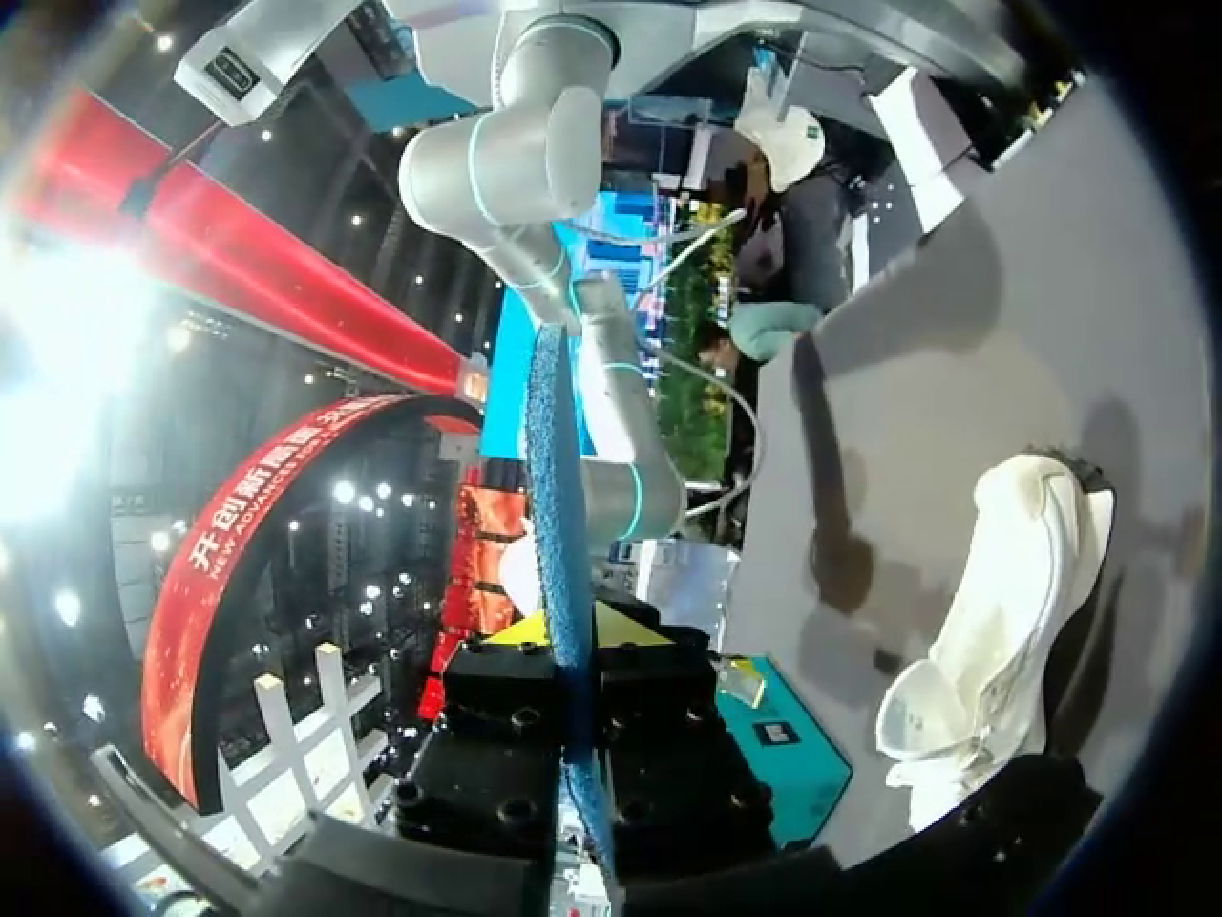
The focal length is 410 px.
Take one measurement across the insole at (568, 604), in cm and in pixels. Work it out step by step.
Real span ≈ 1.1 cm
Opposite edges: (544, 607), (594, 602)
Span in pixels = √((594 - 544)² + (607 - 602)²) = 50 px
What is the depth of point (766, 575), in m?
0.730
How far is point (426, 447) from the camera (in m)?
6.682
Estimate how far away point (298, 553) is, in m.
4.171
